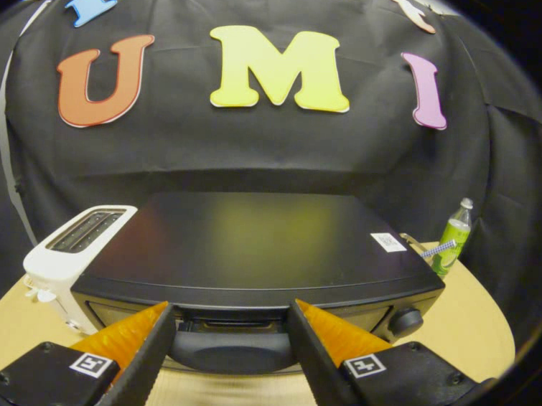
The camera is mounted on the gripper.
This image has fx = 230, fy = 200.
**Question:** quick q: the point at (205,292) under 10 cm from the cam?
[A] Yes
[B] No
**Answer:** [B]

**Question:** Estimate how far from the lens the point at (105,92) is.
[A] 41.3 cm
[B] 70.2 cm
**Answer:** [A]

**Question:** Which is closer to the camera if you compare the point at (305,227) and the point at (146,287)?
[A] the point at (305,227)
[B] the point at (146,287)
**Answer:** [B]

**Question:** From the camera, how far is the point at (329,348)?
[A] 8.2 cm
[B] 11.9 cm
**Answer:** [A]

**Question:** Give the depth of the point at (136,77) relative to the camera.
[A] 92.6 cm
[B] 19.4 cm
[C] 8.9 cm
[D] 42.4 cm
**Answer:** [D]

**Question:** distance from camera to the point at (123,143)?
[A] 46.8 cm
[B] 95.2 cm
**Answer:** [A]

